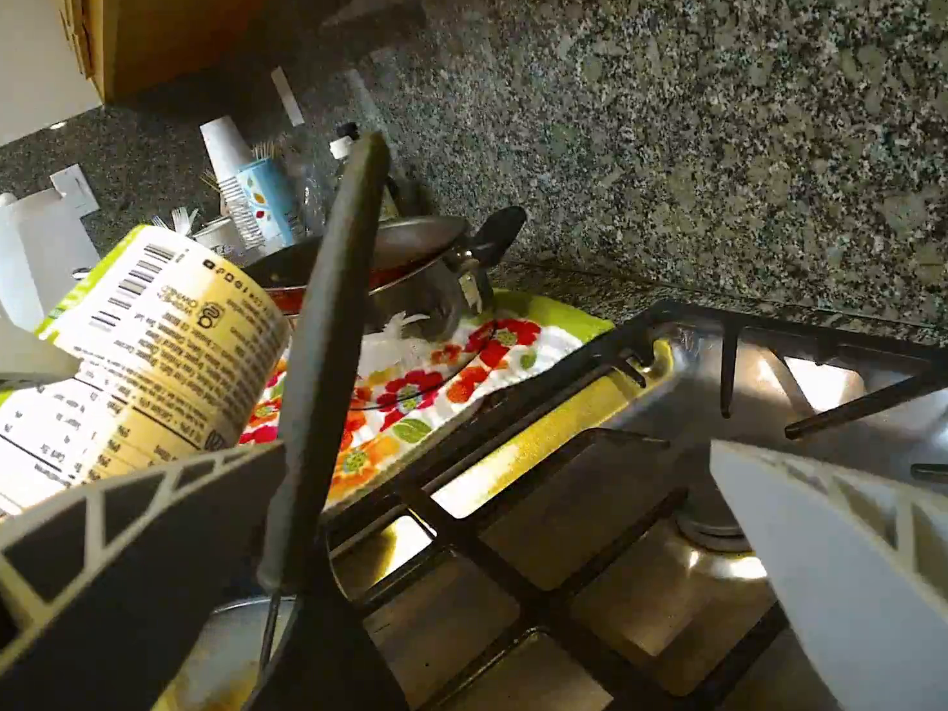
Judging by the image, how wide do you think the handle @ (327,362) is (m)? 0.018 m
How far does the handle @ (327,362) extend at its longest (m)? 0.123 m
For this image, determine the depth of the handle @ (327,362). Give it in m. 0.156 m
